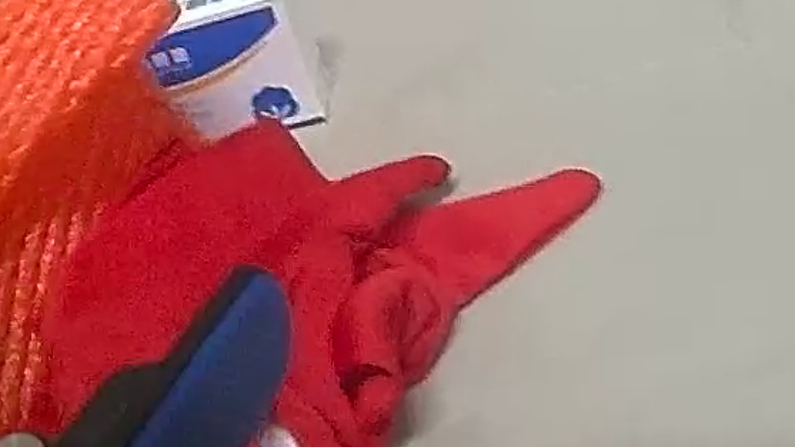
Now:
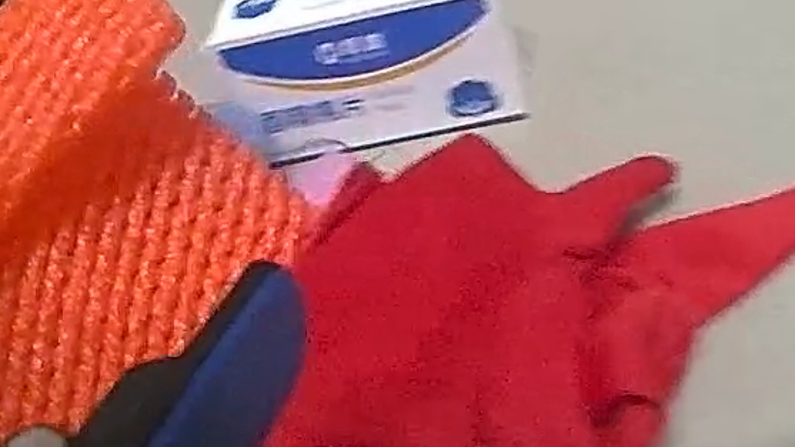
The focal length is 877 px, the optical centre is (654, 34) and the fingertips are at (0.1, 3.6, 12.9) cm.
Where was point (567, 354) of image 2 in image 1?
[327, 330]
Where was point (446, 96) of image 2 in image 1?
[250, 102]
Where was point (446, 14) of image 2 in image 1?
[242, 27]
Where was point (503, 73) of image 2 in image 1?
[301, 80]
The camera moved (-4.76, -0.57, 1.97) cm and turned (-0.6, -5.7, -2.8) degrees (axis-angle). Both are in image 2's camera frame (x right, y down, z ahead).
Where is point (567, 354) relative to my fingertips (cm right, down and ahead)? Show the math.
In image 1: (327, 330)
Lens distortion: too large to triangulate
Estimated depth ≈ 17.2 cm
Right of the camera ≈ -1.8 cm
Down from the camera ≈ 6.6 cm
Offset = (right, down, depth) - fingertips = (-1.8, 6.6, 17.2) - (0.1, 3.6, 12.9) = (-1.9, 3.0, 4.3) cm
Between the fingers? no
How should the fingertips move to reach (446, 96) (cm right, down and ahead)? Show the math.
In image 1: (250, 102)
Lens distortion: too large to triangulate
Estimated depth ≈ 29.4 cm
Right of the camera = (x - centre x) * depth / focal length = (446 - 654) * 29.4 / 877 = -7.0 cm
Down from the camera = (y - centre y) * depth / focal length = (96 - 34) * 29.4 / 877 = 2.1 cm
Offset = (right, down, depth) - fingertips = (-7.0, 2.1, 29.4) - (0.1, 3.6, 12.9) = (-7.1, -1.5, 16.5) cm
Between the fingers? no
